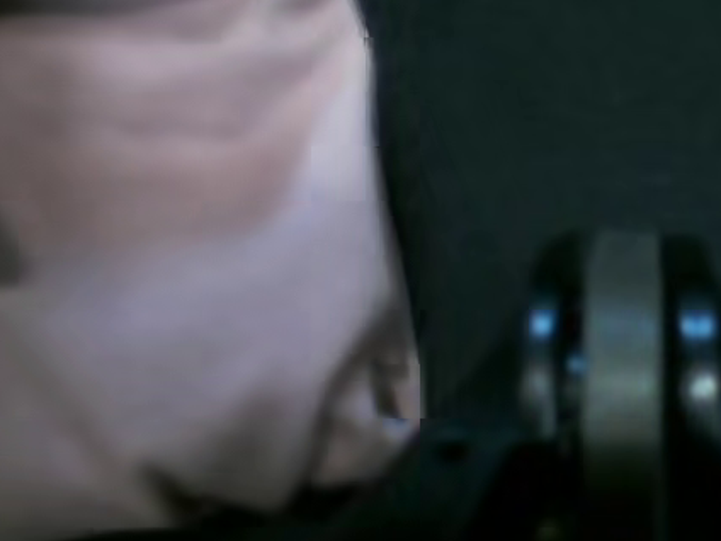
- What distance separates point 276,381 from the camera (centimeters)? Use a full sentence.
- In camera coordinates, point 276,381 has a depth of 19.4 cm.
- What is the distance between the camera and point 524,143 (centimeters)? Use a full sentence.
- Point 524,143 has a depth from the camera of 19.7 cm.
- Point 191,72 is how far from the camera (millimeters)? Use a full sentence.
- Point 191,72 is at a depth of 204 mm.
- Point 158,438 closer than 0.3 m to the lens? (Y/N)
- Y
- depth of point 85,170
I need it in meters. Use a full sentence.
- Along the camera's viewing axis, point 85,170 is 0.206 m out.
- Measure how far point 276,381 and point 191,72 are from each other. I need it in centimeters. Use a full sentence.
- Taking depth into account, point 276,381 and point 191,72 are 6.2 cm apart.
